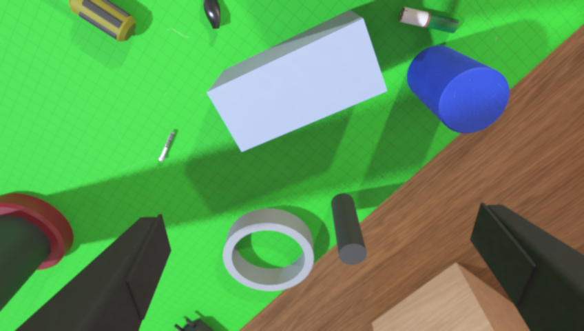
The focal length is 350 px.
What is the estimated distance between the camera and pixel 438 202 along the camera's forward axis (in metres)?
1.320

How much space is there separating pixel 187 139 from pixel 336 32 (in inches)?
6.81

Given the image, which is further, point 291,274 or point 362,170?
point 291,274

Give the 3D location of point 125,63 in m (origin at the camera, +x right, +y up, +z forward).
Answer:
(-0.138, 0.084, 0.288)

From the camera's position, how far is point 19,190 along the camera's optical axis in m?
0.350

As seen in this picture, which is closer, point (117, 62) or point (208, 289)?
point (117, 62)

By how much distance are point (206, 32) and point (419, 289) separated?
155.0 centimetres

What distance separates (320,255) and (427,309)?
1280 millimetres

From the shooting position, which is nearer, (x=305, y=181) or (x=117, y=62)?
(x=117, y=62)

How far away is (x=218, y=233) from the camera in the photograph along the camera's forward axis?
0.374m

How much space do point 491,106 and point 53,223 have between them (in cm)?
40.2

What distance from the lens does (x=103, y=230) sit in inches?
14.73

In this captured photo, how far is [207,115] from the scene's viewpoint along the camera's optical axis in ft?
1.015

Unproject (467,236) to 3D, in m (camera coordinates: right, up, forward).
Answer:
(0.706, -0.287, 1.399)

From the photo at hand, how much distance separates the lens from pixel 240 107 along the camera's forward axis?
0.240m

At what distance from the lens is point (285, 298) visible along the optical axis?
1585mm

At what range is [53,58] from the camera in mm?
287
